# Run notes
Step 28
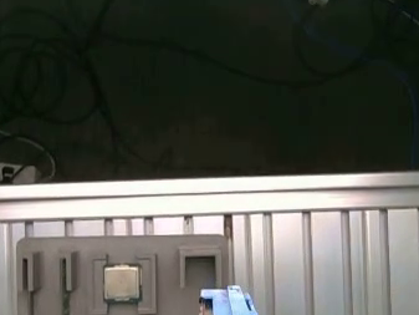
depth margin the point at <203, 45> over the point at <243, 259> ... 0.90 m
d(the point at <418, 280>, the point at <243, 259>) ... 0.18 m
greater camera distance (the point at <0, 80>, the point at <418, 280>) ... the point at <0, 80>
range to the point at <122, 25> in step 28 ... 1.39 m
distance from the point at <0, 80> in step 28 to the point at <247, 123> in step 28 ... 0.69 m
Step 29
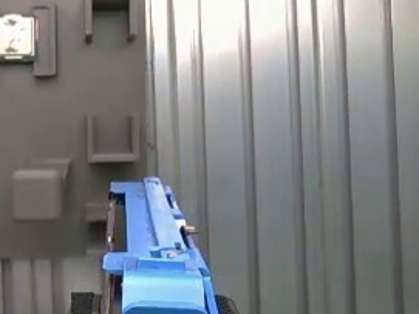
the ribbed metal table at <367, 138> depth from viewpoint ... 0.53 m
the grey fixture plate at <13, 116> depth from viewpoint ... 0.47 m
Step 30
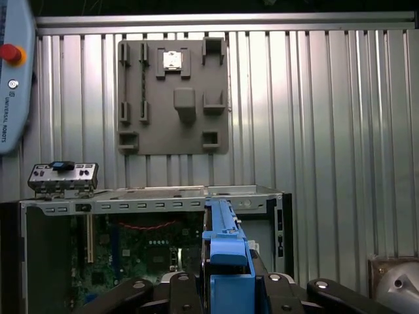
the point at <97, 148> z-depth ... 0.49 m
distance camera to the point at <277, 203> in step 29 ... 0.52 m
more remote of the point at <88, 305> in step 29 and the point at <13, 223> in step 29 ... the point at <13, 223> in step 29
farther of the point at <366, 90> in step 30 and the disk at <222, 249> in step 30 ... the point at <366, 90> in step 30
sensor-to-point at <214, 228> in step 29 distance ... 0.51 m
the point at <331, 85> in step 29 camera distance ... 0.52 m
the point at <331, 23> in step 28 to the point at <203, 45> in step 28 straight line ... 0.36 m
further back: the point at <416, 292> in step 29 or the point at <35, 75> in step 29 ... the point at <416, 292> in step 29
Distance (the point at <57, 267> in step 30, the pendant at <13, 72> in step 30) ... 0.35 m
